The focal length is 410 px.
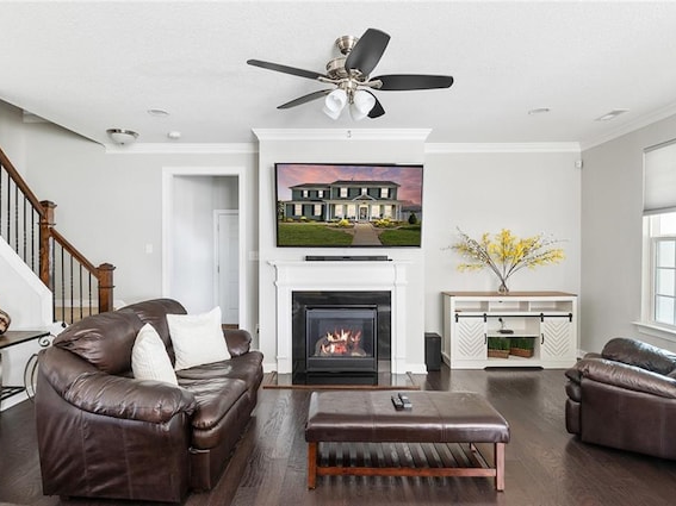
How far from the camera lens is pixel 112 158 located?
5.18 metres

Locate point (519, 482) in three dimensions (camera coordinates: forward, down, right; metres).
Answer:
(2.44, 1.35, 1.06)

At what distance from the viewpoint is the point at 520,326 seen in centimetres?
509

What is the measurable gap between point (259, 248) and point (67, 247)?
194cm

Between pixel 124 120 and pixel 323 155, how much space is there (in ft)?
6.81

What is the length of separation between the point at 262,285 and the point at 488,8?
11.1 feet

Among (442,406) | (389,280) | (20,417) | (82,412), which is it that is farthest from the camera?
(389,280)

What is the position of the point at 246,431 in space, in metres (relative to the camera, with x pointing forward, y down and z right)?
(3.09, 1.35, -0.69)

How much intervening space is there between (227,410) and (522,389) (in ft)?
9.93

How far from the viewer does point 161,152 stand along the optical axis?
515cm

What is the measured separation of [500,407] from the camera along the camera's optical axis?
3642 mm

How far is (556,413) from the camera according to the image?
3508 millimetres

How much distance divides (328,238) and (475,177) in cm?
209

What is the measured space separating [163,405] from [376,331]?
2844mm

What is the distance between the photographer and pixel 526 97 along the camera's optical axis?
11.7ft

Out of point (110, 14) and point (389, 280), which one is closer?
point (110, 14)

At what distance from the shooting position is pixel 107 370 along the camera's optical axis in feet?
7.96

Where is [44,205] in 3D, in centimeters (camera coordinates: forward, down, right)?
(403, -47, -289)

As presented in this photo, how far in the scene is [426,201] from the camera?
5.23 metres

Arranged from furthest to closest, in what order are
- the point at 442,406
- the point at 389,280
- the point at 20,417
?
the point at 389,280 > the point at 20,417 > the point at 442,406

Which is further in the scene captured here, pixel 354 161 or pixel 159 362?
pixel 354 161

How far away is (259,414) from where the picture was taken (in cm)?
345

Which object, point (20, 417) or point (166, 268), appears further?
point (166, 268)
